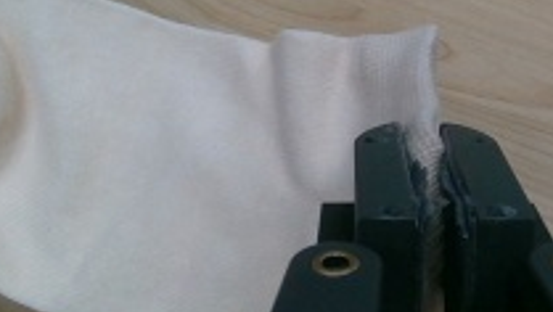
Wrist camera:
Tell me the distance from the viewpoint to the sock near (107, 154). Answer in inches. 5.8 in.
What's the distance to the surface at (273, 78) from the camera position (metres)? 0.134 m.
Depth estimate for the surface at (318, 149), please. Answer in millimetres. 114 mm.
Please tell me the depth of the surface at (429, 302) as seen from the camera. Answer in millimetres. 83 mm.
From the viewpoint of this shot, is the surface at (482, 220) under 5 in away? Yep.
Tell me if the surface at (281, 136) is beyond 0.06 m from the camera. Yep.
